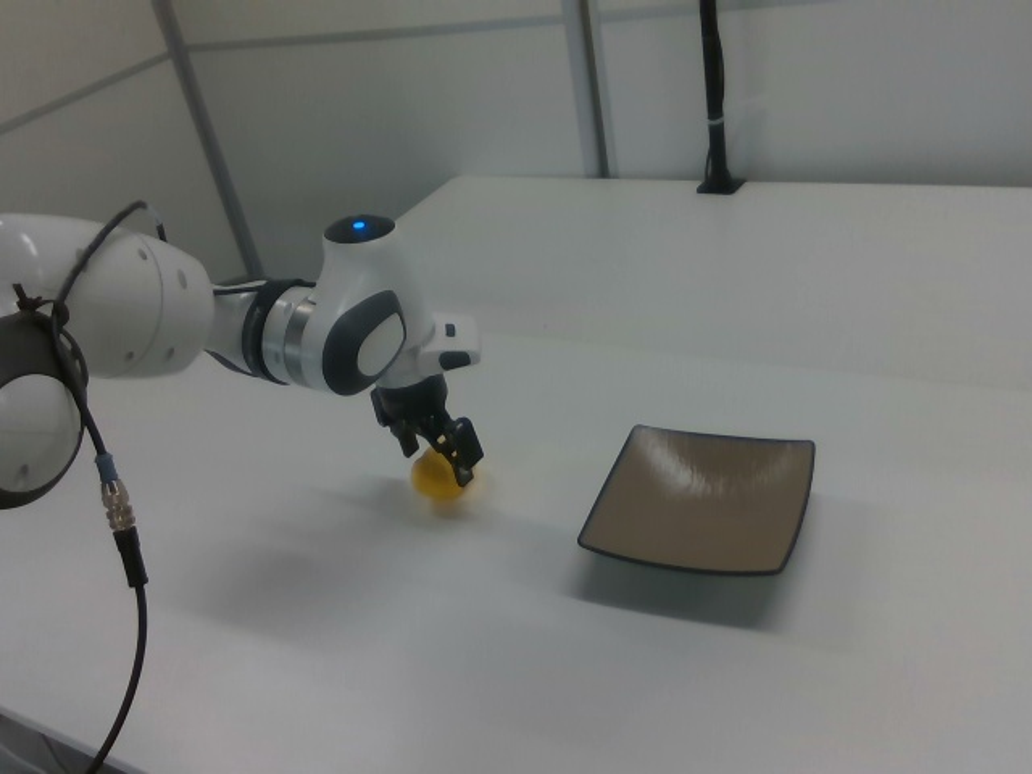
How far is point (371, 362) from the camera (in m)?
0.93
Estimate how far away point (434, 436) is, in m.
1.10
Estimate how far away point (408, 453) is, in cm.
119.5
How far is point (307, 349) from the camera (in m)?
0.90
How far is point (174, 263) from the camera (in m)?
0.71
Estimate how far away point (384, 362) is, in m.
0.94
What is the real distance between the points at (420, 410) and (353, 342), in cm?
18.4
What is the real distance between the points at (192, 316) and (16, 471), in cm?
20.0
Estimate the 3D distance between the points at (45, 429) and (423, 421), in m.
0.57
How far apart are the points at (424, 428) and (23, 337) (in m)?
0.57
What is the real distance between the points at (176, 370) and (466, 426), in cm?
39.9
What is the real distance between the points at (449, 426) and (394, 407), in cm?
6.4
